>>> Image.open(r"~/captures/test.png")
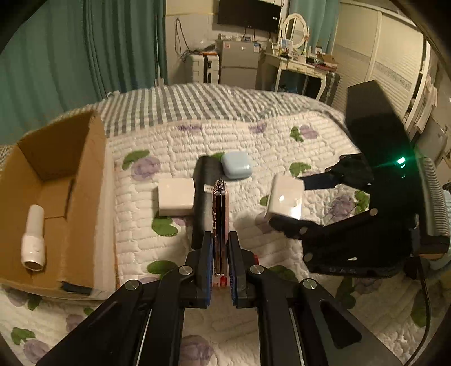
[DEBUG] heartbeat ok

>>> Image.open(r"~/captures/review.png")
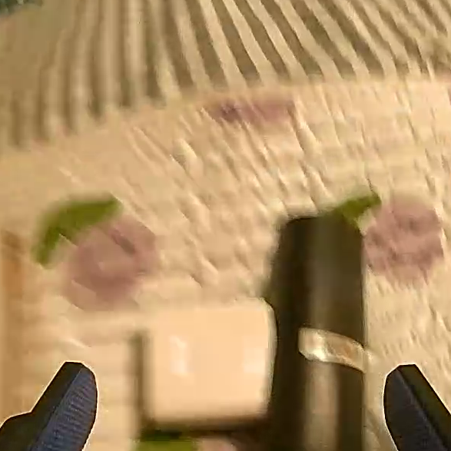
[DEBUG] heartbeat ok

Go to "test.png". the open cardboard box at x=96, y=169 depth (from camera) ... 15 centimetres.
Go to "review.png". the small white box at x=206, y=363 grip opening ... 5 centimetres.
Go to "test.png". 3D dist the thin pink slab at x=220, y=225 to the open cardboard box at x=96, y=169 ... 15 centimetres.
